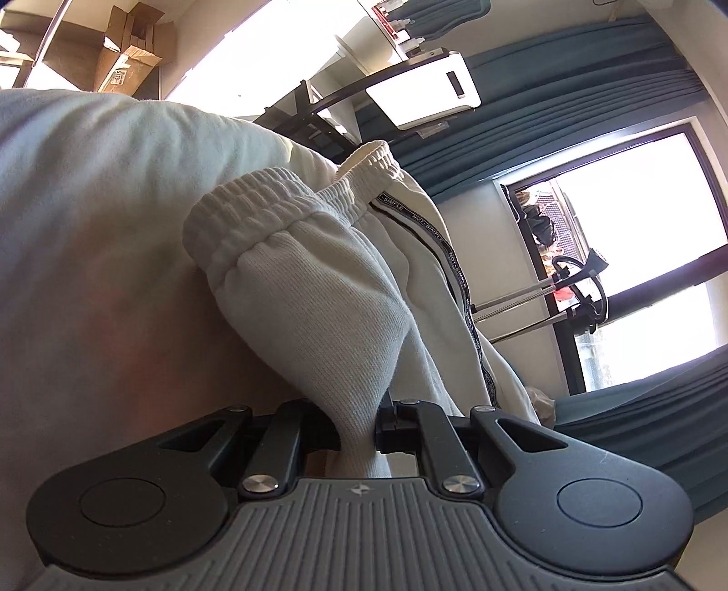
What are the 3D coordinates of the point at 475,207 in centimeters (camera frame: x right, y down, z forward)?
(58.5, -49.3, 161.3)

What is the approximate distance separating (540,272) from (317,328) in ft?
5.541

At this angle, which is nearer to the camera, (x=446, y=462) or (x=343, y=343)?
(x=446, y=462)

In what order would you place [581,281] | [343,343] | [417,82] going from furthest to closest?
[581,281] > [417,82] > [343,343]

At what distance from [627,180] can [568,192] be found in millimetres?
391

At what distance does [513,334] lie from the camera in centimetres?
124.0

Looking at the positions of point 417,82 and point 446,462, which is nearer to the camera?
point 446,462

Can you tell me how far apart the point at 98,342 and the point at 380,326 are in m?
0.109

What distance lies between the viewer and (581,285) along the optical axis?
1175mm

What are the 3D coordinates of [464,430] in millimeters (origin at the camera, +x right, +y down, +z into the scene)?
(30, 36, 90)

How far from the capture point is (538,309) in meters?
1.546

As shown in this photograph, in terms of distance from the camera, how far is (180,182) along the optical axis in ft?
0.503

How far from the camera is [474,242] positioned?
5.331 feet

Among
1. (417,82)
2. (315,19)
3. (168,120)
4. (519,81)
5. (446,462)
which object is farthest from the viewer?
(519,81)

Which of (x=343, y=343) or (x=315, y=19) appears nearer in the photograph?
(x=343, y=343)

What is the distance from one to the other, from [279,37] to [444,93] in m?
0.588

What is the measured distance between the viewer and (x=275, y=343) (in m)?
0.101

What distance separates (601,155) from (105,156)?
6.797ft

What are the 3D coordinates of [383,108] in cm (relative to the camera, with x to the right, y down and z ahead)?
(8.4, -69.7, 107.1)

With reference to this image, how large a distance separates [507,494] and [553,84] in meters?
1.943

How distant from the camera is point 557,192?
161.8 cm

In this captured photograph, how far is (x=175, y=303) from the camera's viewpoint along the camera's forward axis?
14.2cm

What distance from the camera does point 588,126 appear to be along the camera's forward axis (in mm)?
1225
